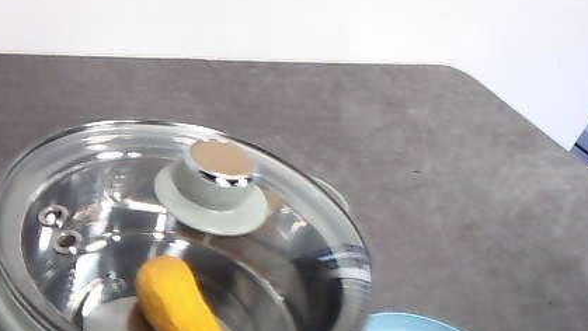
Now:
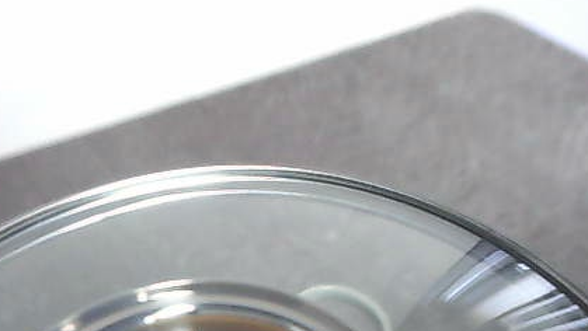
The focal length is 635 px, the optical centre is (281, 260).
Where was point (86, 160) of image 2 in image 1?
[103, 76]
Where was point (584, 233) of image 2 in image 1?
[504, 236]
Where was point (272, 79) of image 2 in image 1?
[273, 65]
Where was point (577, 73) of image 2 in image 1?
[521, 131]
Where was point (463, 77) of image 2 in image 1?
[431, 109]
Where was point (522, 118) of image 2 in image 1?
[472, 149]
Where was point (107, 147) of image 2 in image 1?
[123, 72]
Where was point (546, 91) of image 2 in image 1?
[494, 136]
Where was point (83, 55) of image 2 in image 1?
out of view
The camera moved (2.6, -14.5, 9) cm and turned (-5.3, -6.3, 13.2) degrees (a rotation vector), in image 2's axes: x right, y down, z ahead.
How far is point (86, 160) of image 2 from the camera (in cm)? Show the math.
In image 1: (103, 76)
Lens distortion: small
Corrected for the turn = (103, 76) rotated by (5.3, 6.3, -13.2) degrees = (128, 55)
Shift in y = 55 - 160 = -105 px
Pixels from centre = 55 - 260 = -205 px
Depth = (focal length × move down - pixels from centre × move ahead) / shift = (635 × (-14.5) - (-205) × 9) / (-105) = (-9207.5 - (-1845)) / (-105) = -7362.5 / (-105) = 70.1 cm
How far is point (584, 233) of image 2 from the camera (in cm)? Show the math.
In image 1: (504, 236)
Lens distortion: small
Corrected for the turn = (504, 236) rotated by (5.3, 6.3, -13.2) degrees = (569, 113)
Shift in y = 113 - 233 = -120 px
Pixels from centre = 113 - 260 = -147 px
Depth = (focal length × move down - pixels from centre × move ahead) / shift = (635 × (-14.5) - (-147) × 9) / (-120) = (-9207.5 - (-1323)) / (-120) = -7884.5 / (-120) = 65.7 cm
